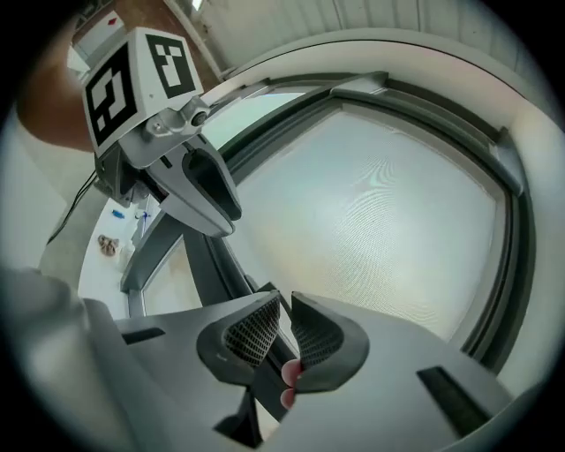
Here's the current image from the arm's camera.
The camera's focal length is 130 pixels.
Question: Let me know the depth of pixel <321, 271>. Measure in centimeters.
Answer: 27.0 cm

Question: Which lies at the greater depth: pixel <350, 217> or pixel <308, 186>?
Answer: Pixel <308, 186>

Question: Depth reading at pixel <375, 261> in centimeters?
Answer: 24.1 cm

